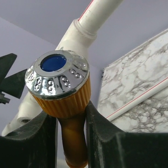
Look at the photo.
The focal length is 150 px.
Which direction and how far sideways to align the fingertips with the orange-yellow faucet near <63, 101>?
Answer: left 0.3 centimeters
